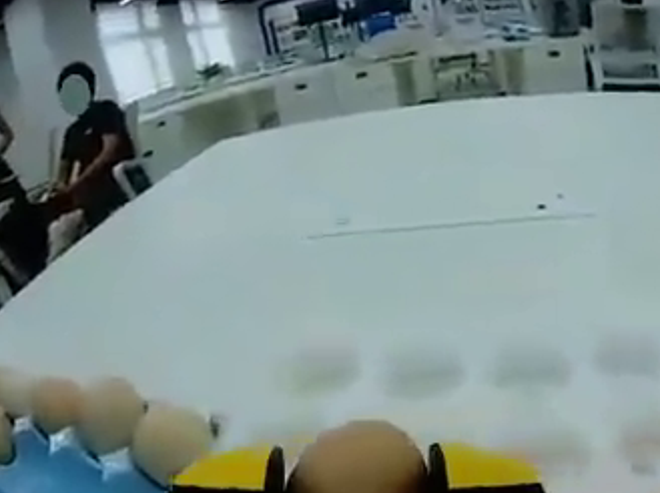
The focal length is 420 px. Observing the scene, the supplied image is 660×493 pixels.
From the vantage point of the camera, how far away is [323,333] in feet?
0.95

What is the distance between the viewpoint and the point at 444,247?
1.156 ft

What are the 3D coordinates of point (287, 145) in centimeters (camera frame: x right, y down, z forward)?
(-8.7, -20.6, 84.4)

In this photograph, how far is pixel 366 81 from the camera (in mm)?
2454

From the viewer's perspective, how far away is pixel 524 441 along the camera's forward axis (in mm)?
150

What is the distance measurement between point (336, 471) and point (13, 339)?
1.599 ft

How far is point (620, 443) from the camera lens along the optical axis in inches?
5.16

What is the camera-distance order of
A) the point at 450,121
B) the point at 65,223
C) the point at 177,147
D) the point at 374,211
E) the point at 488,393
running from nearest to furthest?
the point at 488,393 → the point at 374,211 → the point at 450,121 → the point at 65,223 → the point at 177,147

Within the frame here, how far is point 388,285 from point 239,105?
11.914ft

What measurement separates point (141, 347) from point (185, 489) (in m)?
0.28

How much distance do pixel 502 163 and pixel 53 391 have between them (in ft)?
1.71

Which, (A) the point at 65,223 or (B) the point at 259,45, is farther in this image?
(B) the point at 259,45

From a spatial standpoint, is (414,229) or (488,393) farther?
(414,229)

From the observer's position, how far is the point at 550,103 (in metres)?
0.73

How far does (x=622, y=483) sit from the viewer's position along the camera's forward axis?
11.5 cm

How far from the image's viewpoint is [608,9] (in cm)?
199.7

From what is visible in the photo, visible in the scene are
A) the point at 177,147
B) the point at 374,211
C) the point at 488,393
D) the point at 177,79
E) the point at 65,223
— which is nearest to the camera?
the point at 488,393

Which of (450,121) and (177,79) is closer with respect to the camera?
(450,121)

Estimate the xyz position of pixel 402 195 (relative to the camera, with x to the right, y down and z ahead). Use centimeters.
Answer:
(8.1, -5.8, 47.2)

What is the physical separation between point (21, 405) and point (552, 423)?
31.3 cm

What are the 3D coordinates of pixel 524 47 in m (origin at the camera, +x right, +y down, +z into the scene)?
(1.137, -1.196, 2.123)

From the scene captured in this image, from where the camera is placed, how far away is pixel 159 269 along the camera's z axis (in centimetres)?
45.6

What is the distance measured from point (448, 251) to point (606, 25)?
109.51 inches
